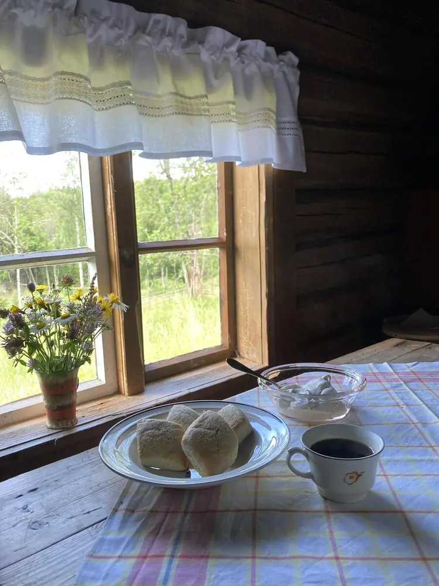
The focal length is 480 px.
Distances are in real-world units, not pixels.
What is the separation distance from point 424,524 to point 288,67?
59.9 inches

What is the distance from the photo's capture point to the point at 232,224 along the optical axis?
6.16 feet

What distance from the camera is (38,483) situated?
769mm

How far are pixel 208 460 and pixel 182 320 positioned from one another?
45.7 inches

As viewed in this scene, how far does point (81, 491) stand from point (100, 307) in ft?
2.05

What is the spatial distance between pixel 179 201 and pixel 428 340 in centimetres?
104

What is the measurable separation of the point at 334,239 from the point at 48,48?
133 cm

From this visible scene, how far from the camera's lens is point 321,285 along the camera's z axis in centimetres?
203

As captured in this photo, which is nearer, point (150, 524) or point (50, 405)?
point (150, 524)

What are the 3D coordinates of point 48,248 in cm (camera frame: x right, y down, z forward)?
(-51, -13, 145)

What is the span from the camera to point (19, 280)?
1399 millimetres

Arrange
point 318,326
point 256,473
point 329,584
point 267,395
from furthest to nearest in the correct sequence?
point 318,326 → point 267,395 → point 256,473 → point 329,584

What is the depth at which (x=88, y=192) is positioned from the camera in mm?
1466

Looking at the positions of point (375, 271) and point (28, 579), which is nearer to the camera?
point (28, 579)

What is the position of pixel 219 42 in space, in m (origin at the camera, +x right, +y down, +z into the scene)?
(0.00, -0.76, 1.47)

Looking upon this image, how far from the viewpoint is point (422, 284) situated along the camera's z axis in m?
2.31

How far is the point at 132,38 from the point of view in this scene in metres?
1.31

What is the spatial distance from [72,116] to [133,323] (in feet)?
2.11

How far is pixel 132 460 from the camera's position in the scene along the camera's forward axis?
2.36 feet

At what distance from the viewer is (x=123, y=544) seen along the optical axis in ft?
1.95

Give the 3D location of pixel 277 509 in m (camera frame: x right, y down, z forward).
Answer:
(0.08, 0.29, 0.65)

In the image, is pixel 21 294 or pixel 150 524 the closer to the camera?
pixel 150 524

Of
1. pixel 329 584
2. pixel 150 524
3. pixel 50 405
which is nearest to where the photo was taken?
pixel 329 584
